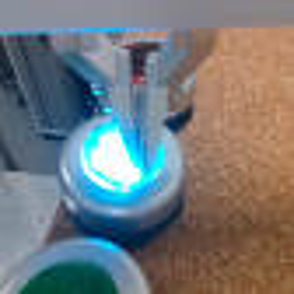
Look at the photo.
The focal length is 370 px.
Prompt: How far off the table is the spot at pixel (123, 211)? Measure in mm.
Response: 33 mm

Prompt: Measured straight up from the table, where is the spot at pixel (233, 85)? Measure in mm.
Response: 0 mm

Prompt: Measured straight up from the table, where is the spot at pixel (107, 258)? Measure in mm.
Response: 36 mm

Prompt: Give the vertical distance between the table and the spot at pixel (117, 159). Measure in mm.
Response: 42 mm

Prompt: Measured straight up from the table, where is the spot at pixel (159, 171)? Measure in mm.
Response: 37 mm

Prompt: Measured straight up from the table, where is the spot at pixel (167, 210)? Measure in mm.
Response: 22 mm

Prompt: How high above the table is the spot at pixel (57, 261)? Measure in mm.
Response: 37 mm

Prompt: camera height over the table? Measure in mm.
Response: 188 mm

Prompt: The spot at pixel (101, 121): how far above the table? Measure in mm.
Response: 42 mm

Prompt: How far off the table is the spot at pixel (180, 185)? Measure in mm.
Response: 29 mm

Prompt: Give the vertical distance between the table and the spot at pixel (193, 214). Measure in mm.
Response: 0 mm

